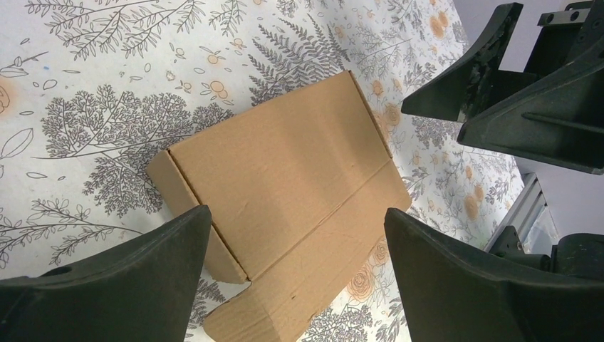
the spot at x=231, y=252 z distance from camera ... 7.1 in.
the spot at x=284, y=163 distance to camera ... 8.4 in.
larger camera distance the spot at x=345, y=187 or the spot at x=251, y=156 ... The spot at x=345, y=187.
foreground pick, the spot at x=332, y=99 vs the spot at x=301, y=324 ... The spot at x=301, y=324.
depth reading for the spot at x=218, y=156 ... 7.3 in.
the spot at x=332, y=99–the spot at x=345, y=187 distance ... 2.9 in.
